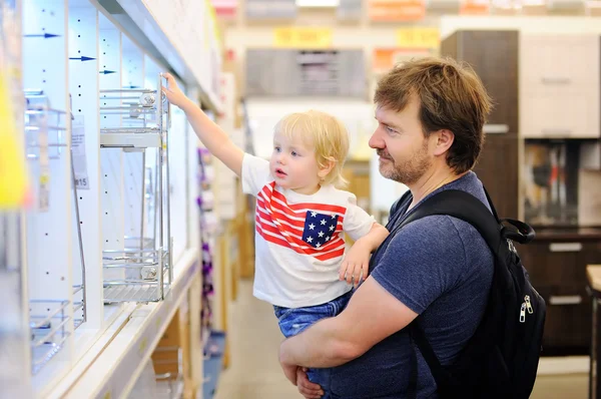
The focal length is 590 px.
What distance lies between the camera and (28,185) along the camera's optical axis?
1.93 feet

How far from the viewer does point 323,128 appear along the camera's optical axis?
5.42 feet

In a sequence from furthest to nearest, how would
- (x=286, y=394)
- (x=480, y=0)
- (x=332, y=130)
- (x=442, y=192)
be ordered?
1. (x=480, y=0)
2. (x=286, y=394)
3. (x=332, y=130)
4. (x=442, y=192)

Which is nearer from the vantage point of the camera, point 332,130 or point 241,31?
point 332,130

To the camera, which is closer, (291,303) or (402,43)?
(291,303)

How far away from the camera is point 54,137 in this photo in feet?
3.79

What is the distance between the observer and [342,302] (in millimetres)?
1672

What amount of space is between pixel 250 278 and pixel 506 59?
13.7 ft

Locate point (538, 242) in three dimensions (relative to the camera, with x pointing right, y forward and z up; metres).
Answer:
(1.67, 4.18, -0.30)

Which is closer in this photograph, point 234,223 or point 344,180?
point 344,180

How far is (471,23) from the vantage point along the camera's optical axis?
4.60m

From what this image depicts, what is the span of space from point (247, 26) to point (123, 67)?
17.0ft

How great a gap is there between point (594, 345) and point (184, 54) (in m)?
2.30

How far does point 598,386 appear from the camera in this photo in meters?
2.64

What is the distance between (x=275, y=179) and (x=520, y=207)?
321 cm

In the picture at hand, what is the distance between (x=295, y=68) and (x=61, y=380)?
5874mm

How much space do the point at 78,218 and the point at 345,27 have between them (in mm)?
6018

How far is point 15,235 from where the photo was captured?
0.75 metres

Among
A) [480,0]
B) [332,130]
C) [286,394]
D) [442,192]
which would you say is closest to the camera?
[442,192]

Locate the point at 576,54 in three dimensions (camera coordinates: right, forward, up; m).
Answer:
(2.05, 4.43, 1.08)

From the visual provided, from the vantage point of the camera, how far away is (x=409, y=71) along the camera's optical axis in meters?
1.45

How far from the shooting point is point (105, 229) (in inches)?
69.2

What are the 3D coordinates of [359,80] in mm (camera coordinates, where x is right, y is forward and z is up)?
(661, 6703, 1339)
